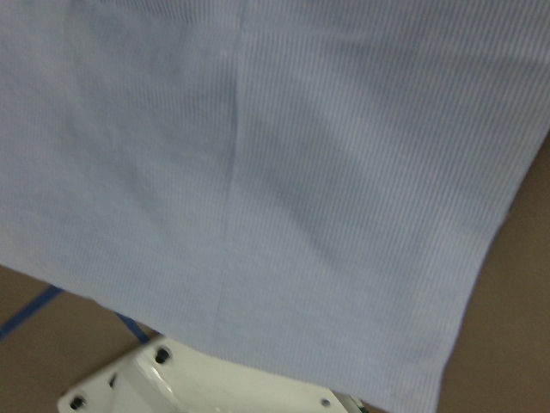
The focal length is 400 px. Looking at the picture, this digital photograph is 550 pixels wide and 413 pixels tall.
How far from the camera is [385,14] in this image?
0.591 ft

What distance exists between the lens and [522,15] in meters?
0.174

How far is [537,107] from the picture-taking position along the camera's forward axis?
0.185m

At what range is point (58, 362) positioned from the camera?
35.0 centimetres

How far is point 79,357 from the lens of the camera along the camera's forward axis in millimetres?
340

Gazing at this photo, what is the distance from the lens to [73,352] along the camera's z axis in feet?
1.113

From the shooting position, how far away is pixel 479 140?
19.4 cm
